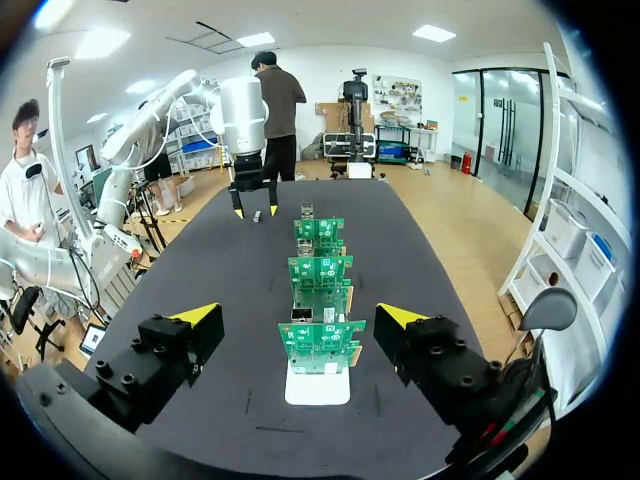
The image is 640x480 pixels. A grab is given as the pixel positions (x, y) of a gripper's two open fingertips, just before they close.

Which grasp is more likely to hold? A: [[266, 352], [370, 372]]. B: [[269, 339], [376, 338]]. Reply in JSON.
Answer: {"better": "B", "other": "slips"}

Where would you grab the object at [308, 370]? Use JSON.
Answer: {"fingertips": [[270, 337], [374, 330]]}

